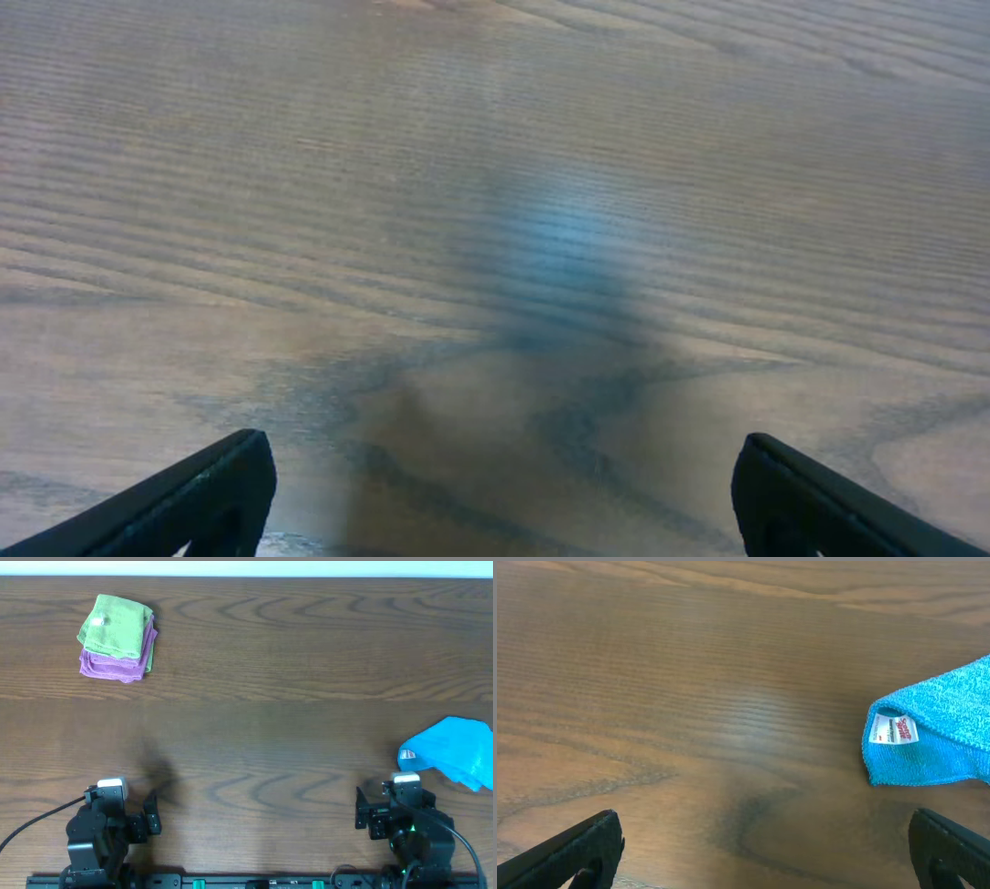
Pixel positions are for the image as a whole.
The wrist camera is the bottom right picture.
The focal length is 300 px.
- How far do I need to slide sideways to line up with the crumpled bright blue cloth located at (982, 742) (cm)?
- right 13.4 cm
- How far left/right must the TCP travel to sit in line with the white label located at (894, 729) (cm)?
- right 8.9 cm
